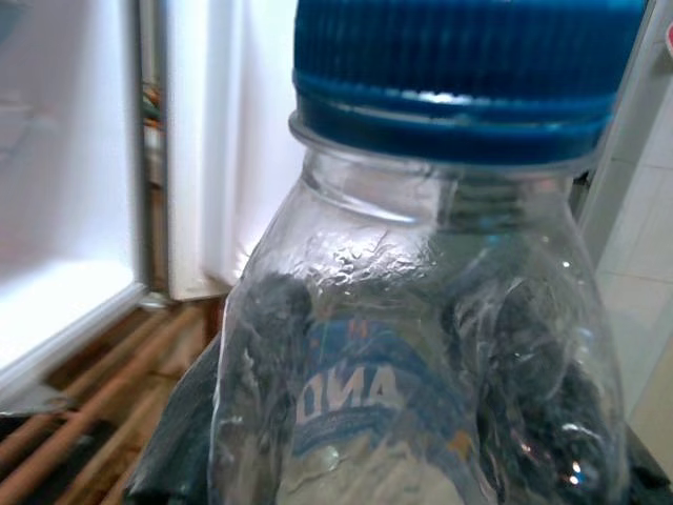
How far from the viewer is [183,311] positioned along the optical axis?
1.701ft

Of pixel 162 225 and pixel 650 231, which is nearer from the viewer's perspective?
pixel 162 225

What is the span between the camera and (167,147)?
0.455 metres

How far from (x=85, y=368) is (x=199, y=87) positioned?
0.293m

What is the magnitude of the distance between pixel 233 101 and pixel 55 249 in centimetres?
26.1

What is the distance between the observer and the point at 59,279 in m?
0.430

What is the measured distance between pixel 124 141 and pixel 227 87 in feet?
0.443

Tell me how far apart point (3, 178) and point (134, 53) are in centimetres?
20.6

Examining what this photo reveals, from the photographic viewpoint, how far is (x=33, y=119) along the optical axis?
0.462 metres

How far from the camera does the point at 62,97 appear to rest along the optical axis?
1.490 feet

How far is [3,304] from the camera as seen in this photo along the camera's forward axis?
0.381 meters

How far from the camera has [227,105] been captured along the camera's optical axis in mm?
437

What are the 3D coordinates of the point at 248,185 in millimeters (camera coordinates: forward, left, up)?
(472, 100, 73)

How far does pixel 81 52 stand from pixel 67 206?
0.171m

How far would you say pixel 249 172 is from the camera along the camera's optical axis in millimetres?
467

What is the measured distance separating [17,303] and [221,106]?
264 mm

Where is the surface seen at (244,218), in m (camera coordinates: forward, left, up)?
(0.481, 0.107, 0.038)

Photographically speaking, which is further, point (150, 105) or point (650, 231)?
point (650, 231)

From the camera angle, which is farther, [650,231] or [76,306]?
[650,231]

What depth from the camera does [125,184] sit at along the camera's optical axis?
48.4 cm

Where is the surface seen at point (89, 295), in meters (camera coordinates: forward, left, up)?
(0.420, 0.246, -0.042)
